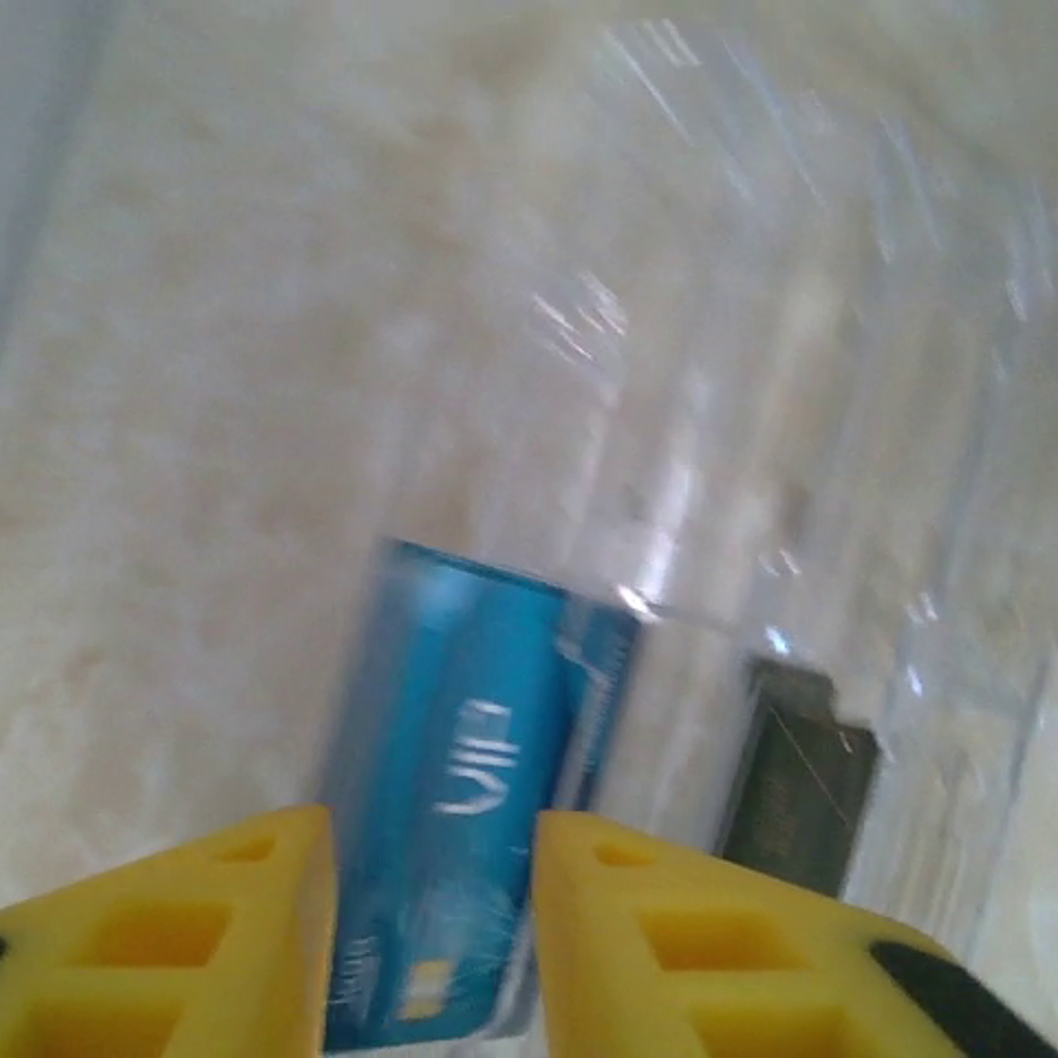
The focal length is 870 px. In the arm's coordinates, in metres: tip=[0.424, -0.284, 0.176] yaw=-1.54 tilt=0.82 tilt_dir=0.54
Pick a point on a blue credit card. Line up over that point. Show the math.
Blue credit card: pixel (463, 772)
Spot straight below the gripper: (634, 809)
Gap right in the image ≈ -0.022 m
Gap up in the image ≈ 0.007 m
Image right, in the arm's axes = (cos(yaw), sin(yaw)) = (cos(-1.54), sin(-1.54)) = (0.031, -1.000)
Image up, in the arm's axes = (-sin(yaw), cos(yaw)) = (1.000, 0.031)
Move = gap right × image right + gap up × image up = -0.022 × (0.031, -1.000) + 0.007 × (1.000, 0.031) = (0.006, 0.022) m
Target = tip + move = (0.424, -0.284) + (0.006, 0.022) = (0.430, -0.262) m
Length of the move = √(0.006² + 0.022²) = 0.023 m
Lined up before moving (within 0.02 m)? 0.023 ≥ 0.02, so no
